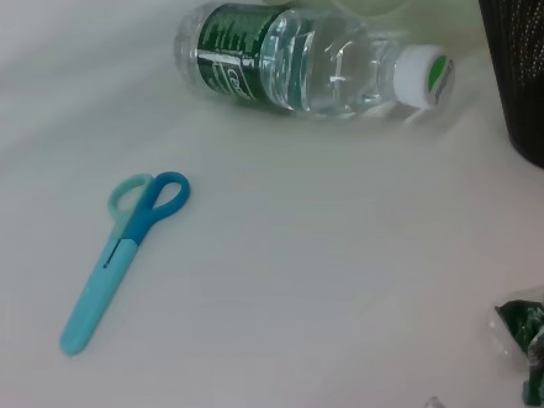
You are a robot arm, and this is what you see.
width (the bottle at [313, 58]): 6.1cm
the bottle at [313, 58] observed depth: 40.6cm
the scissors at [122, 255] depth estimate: 40.2cm
